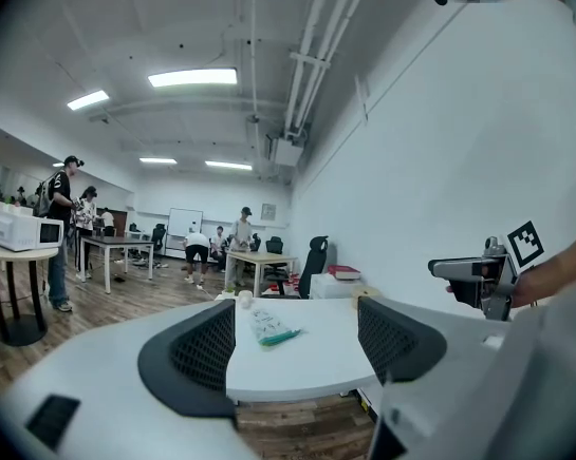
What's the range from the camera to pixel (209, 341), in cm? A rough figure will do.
7 centimetres
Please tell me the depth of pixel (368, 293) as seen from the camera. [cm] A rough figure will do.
81 centimetres
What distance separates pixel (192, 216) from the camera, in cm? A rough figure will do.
485 centimetres
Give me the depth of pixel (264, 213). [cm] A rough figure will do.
532 centimetres
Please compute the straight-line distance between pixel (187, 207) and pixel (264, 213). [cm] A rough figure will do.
260 centimetres
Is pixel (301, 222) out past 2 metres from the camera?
yep
